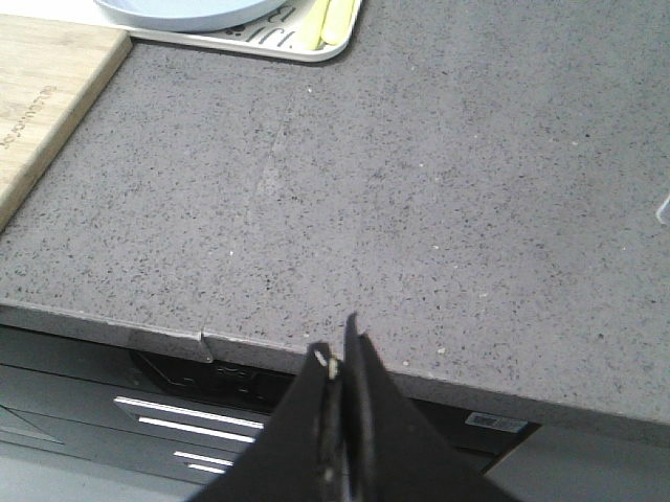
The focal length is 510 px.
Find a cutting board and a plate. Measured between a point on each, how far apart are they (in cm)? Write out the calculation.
Cutting board: pixel (57, 63), depth ≈ 43.1 cm
Plate: pixel (186, 16), depth ≈ 43.4 cm
Gap in the image plane ≈ 11.4 cm
Depth gap = 43.4 - 43.1 = 0.3 cm
Total distance = sqrt(gap in the image plane^2 + depth gap^2) = sqrt(11.4^2 + 0.3^2) = 11.4 cm
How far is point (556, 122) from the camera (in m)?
0.41
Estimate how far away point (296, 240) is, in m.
0.34
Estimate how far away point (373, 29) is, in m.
0.47
